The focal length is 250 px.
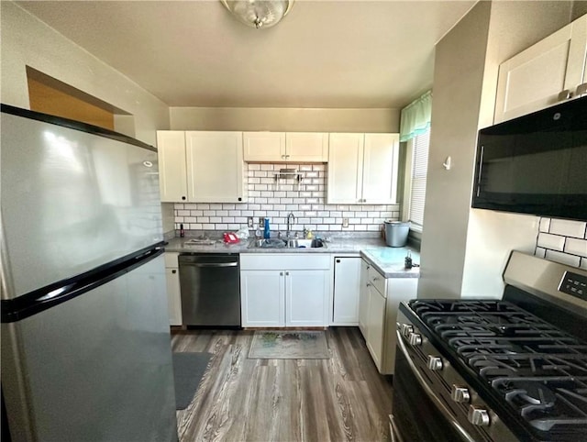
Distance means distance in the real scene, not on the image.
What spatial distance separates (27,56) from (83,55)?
1.44 ft

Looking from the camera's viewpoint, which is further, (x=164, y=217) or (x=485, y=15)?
(x=164, y=217)

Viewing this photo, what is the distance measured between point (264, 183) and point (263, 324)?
161 cm

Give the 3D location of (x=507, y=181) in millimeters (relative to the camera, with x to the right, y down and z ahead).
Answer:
(876, -163, 1025)

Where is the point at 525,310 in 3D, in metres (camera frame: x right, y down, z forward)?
(1.08, 0.42, 1.17)

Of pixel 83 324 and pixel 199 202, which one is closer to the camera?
pixel 83 324

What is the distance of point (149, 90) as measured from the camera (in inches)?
97.5

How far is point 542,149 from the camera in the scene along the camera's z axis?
0.87 meters

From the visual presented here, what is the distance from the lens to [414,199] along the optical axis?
2842mm

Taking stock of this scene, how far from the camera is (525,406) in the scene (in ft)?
2.09

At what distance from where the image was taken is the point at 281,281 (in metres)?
2.66

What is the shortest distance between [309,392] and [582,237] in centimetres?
189

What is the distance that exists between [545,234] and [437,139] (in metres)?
0.74

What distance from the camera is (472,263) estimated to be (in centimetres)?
129

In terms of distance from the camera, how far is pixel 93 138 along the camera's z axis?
33.6 inches

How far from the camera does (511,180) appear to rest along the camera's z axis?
1.01 metres

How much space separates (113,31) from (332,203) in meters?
2.27

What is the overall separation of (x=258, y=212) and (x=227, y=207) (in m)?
0.37

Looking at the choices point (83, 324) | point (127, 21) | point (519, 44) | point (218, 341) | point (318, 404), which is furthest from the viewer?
point (218, 341)

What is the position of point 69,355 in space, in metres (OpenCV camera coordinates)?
(-0.66, 0.39, 0.73)

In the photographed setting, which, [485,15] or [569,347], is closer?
[569,347]

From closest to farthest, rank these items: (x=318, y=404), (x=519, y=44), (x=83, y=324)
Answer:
(x=83, y=324) → (x=519, y=44) → (x=318, y=404)

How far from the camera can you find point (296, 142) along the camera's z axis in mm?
2779
